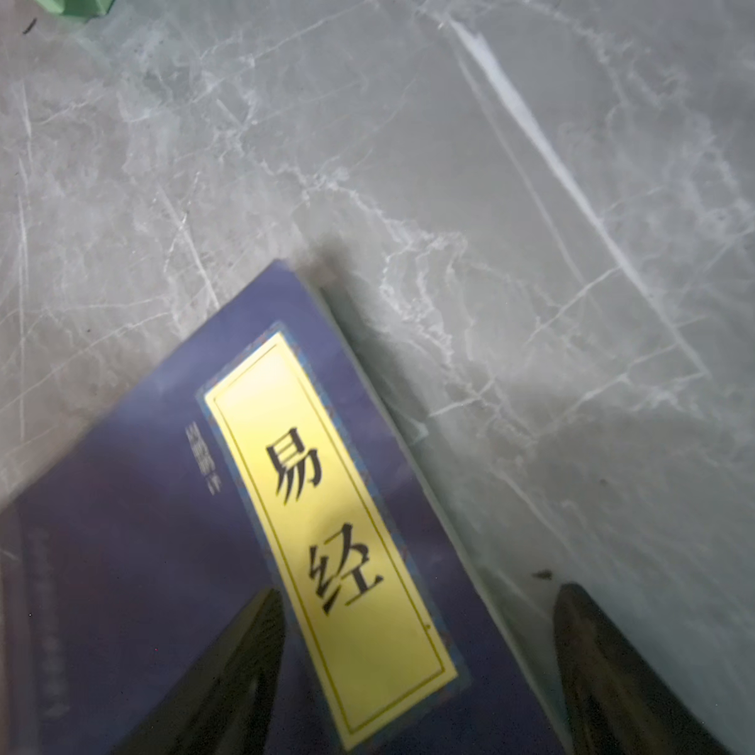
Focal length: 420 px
Q1. If a tool sits on the right side of the blue book in the camera's view and pushes it sideways, will the blue book move away from the gripper?
A1. yes

Q2. Suppose the blue book moved straight down the image without any sideways drift. Would it end up in the left half of the frame?
A2. yes

